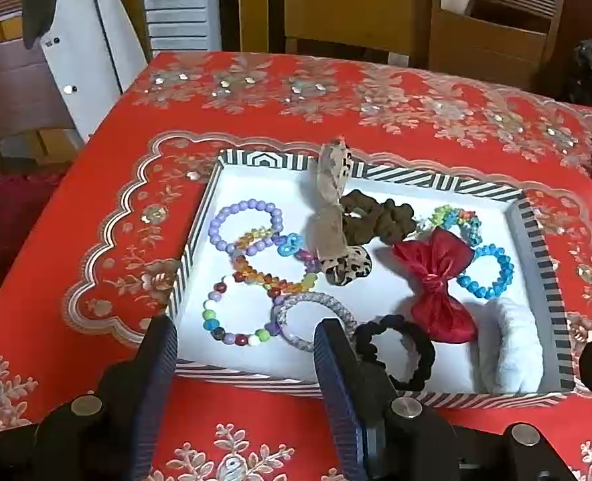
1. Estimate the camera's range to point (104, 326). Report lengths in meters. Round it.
0.31 meters
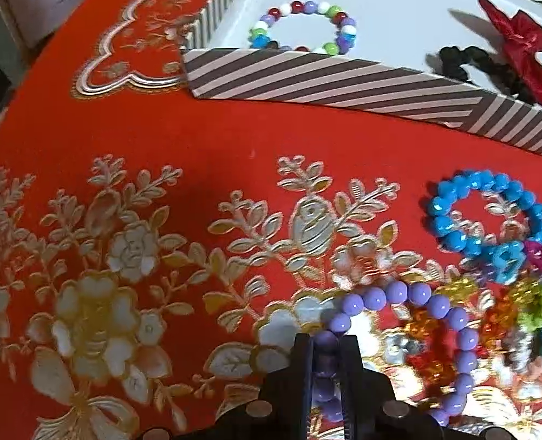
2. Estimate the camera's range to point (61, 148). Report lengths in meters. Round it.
0.18 meters
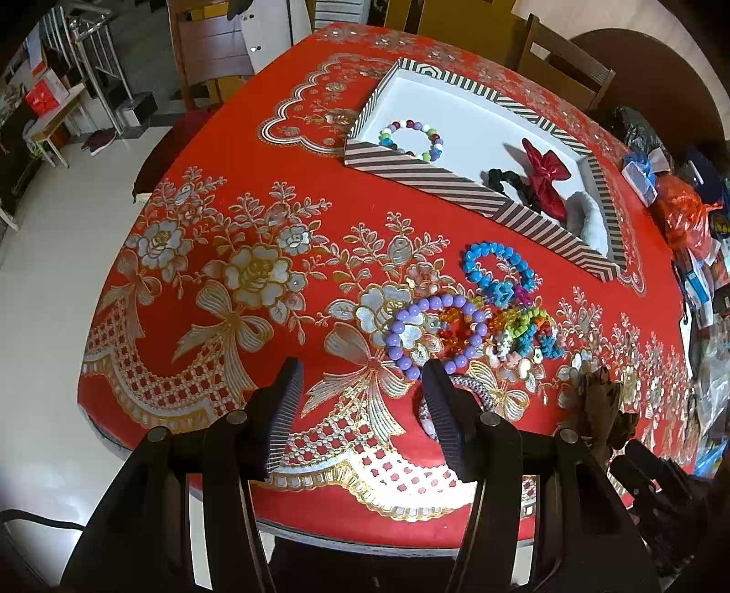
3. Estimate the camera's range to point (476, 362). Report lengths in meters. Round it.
0.20 meters
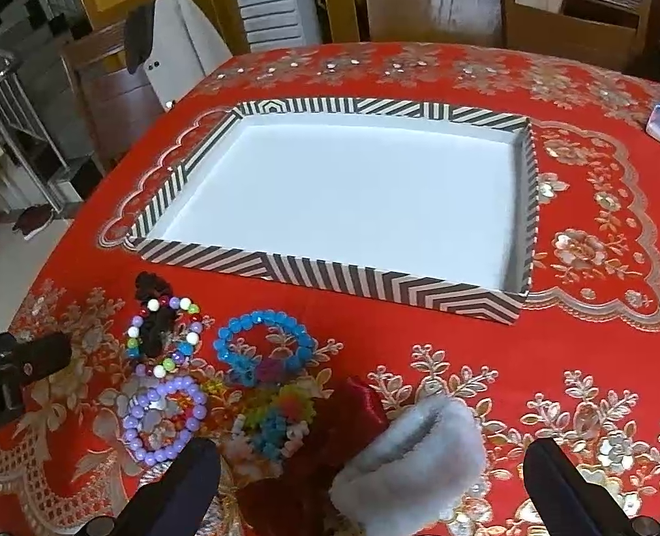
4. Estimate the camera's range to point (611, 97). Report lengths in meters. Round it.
0.45 meters
